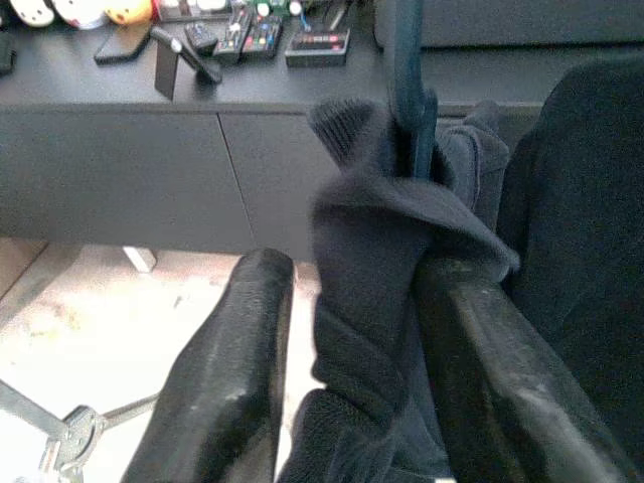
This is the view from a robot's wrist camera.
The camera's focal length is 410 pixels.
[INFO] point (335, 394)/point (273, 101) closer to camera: Point (335, 394)
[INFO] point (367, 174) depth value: 3.2 inches
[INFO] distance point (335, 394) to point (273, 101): 18.3 inches
